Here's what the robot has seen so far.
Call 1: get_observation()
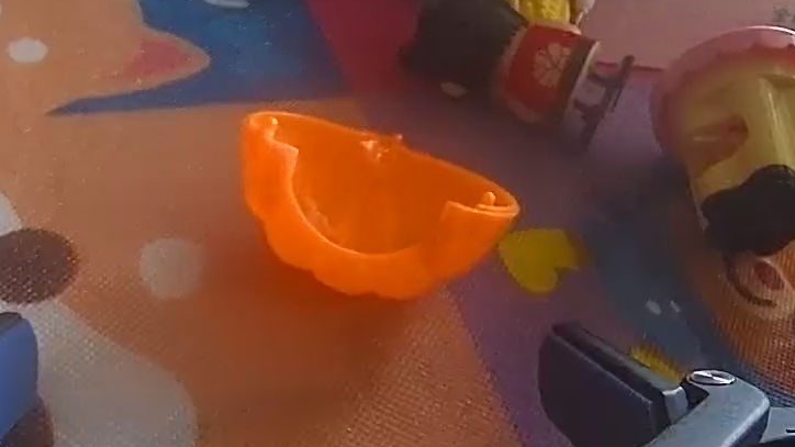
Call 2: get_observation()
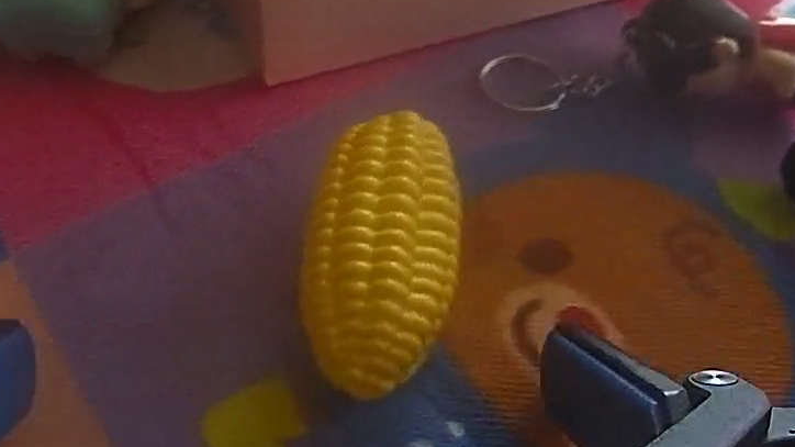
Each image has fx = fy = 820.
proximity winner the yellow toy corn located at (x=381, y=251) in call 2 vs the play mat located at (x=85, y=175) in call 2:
yellow toy corn
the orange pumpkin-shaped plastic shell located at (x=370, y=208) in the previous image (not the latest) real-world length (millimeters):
57
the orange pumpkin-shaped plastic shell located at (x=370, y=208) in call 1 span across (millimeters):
37
